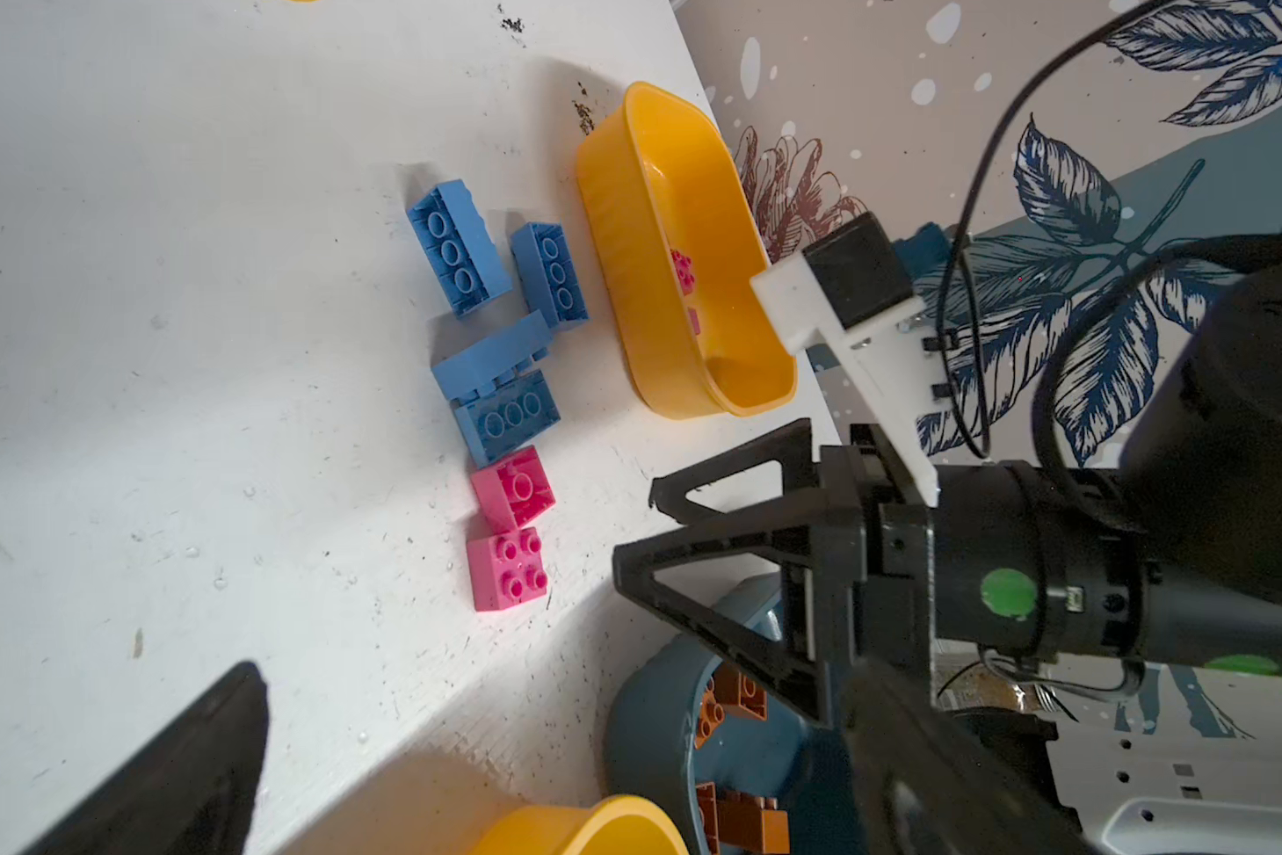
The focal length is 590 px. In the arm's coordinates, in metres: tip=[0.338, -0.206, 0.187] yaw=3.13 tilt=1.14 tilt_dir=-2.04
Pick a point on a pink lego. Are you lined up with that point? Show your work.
Pink lego: at (514, 490)
Where the gripper would land if lowered vertically: (202, 693)
Gap right in the picture ≈ 0.117 m
Gap up in the picture ≈ 0.082 m
Picture right, in the arm's axes = (cos(yaw), sin(yaw)) = (cos(3.13), sin(3.13)) = (-1.000, 0.012)
Picture up, in the arm's axes = (-sin(yaw), cos(yaw)) = (-0.012, -1.000)
Move = gap right × picture right + gap up × picture up = 0.117 × (-1.000, 0.012) + 0.082 × (-0.012, -1.000) = (-0.118, -0.081) m
New position = tip + move = (0.338, -0.206) + (-0.118, -0.081) = (0.220, -0.287) m
Distance to move = √((-0.118)² + (-0.081)²) = 0.143 m
Lined up (within 0.02 m)? 0.143 ≥ 0.02, so no
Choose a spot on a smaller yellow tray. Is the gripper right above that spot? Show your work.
Smaller yellow tray: at (637, 161)
Where the gripper would land if lowered vertically: (202, 693)
Gap right in the picture ≈ 0.178 m
Gap up in the picture ≈ 0.295 m
Picture right, in the arm's axes = (cos(yaw), sin(yaw)) = (cos(3.13), sin(3.13)) = (-1.000, 0.012)
Picture up, in the arm's axes = (-sin(yaw), cos(yaw)) = (-0.012, -1.000)
Move = gap right × picture right + gap up × picture up = 0.178 × (-1.000, 0.012) + 0.295 × (-0.012, -1.000) = (-0.182, -0.293) m
New position = tip + move = (0.338, -0.206) + (-0.182, -0.293) = (0.156, -0.499) m
Distance to move = √((-0.182)² + (-0.293)²) = 0.345 m
Lined up (within 0.02 m)? 0.345 ≥ 0.02, so no
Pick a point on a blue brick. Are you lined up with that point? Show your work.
Blue brick: at (444, 216)
Where the gripper would land if lowered vertically: (202, 693)
Gap right in the picture ≈ 0.059 m
Gap up in the picture ≈ 0.210 m
Picture right, in the arm's axes = (cos(yaw), sin(yaw)) = (cos(3.13), sin(3.13)) = (-1.000, 0.012)
Picture up, in the arm's axes = (-sin(yaw), cos(yaw)) = (-0.012, -1.000)
Move = gap right × picture right + gap up × picture up = 0.059 × (-1.000, 0.012) + 0.210 × (-0.012, -1.000) = (-0.062, -0.209) m
New position = tip + move = (0.338, -0.206) + (-0.062, -0.209) = (0.276, -0.415) m
Distance to move = √((-0.062)² + (-0.209)²) = 0.218 m
Lined up (within 0.02 m)? 0.218 ≥ 0.02, so no
